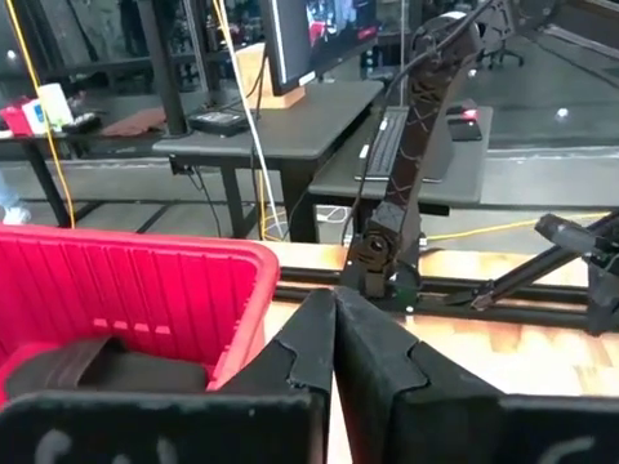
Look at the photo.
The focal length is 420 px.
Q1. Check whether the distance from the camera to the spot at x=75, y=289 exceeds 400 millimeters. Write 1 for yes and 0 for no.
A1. 1

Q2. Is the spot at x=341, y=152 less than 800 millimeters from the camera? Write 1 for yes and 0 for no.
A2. 0

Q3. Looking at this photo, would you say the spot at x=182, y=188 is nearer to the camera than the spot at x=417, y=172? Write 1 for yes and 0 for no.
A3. 0

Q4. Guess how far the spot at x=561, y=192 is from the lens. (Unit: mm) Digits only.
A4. 3006

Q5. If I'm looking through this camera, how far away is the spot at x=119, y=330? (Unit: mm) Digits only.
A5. 574

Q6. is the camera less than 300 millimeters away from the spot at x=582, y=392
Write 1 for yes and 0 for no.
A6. 0

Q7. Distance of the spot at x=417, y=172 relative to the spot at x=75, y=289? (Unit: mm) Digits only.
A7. 479

